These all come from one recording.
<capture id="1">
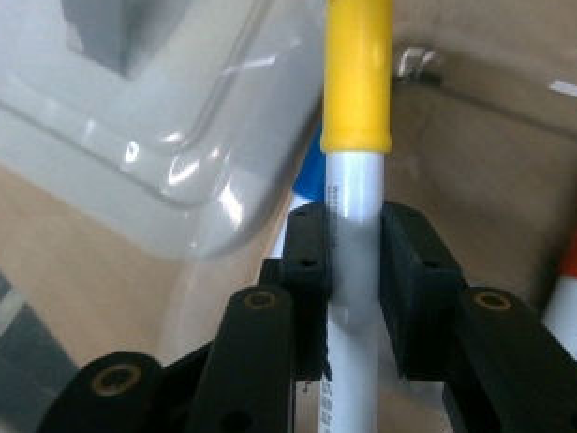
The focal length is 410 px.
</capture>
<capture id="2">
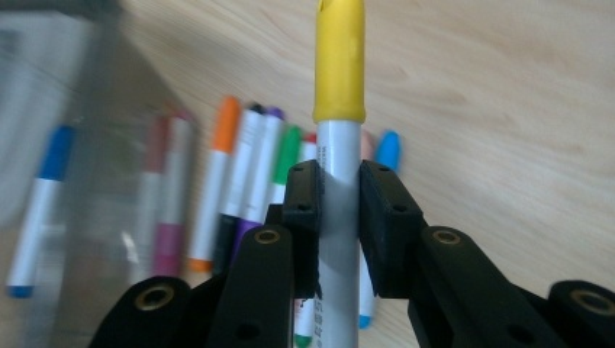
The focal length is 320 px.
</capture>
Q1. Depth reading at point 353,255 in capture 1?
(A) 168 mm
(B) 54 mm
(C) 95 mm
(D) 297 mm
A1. C

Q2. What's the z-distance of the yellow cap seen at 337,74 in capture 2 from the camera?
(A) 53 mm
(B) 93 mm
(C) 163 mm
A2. B

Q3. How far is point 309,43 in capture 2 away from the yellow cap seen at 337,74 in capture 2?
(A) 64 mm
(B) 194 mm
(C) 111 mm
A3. B

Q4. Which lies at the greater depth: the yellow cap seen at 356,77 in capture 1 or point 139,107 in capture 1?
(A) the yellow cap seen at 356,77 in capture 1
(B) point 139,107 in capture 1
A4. B

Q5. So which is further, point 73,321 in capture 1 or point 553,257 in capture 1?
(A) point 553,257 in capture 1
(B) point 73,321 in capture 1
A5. B

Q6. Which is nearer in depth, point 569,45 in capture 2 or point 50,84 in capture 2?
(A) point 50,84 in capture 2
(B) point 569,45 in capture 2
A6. B

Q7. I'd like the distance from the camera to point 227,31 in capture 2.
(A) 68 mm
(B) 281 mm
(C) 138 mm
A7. B

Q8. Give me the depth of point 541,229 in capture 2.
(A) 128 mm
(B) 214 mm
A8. B

